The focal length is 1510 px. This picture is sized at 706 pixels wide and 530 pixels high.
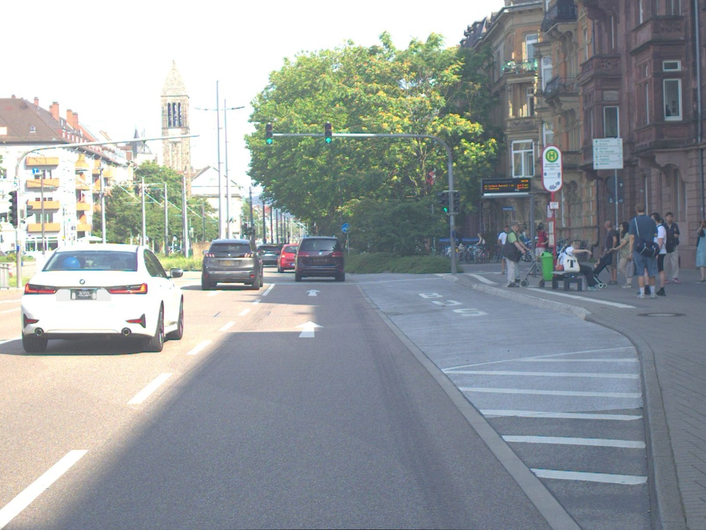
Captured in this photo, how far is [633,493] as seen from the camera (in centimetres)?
891

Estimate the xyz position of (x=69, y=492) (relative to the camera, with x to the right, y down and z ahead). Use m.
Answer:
(-1.68, 1.34, 8.96)

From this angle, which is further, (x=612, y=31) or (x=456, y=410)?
(x=612, y=31)

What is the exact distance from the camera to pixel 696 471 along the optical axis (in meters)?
8.81

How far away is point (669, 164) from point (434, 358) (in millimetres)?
37603

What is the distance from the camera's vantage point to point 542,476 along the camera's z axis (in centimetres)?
962

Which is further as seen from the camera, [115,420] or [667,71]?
[667,71]

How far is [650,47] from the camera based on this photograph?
177ft

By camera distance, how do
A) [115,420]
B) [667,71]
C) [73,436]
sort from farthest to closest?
[667,71], [115,420], [73,436]

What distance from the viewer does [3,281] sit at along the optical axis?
51339 millimetres

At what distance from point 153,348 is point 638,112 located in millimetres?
45585

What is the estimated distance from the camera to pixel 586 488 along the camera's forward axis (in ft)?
29.8

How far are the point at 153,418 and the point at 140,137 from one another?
151 ft

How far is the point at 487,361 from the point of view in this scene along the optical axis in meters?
17.7

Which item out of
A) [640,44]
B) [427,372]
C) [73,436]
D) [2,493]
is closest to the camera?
[2,493]

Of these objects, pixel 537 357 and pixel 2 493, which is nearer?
pixel 2 493

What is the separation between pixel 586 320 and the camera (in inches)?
974

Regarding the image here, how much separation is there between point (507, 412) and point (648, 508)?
451 cm

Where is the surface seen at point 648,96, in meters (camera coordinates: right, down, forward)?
(10.65, -6.03, 54.57)

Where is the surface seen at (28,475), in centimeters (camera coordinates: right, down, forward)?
(-206, 133, 960)

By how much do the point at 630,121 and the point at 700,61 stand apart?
1113 cm

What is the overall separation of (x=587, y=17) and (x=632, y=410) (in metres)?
63.2

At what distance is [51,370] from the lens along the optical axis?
17.1 m
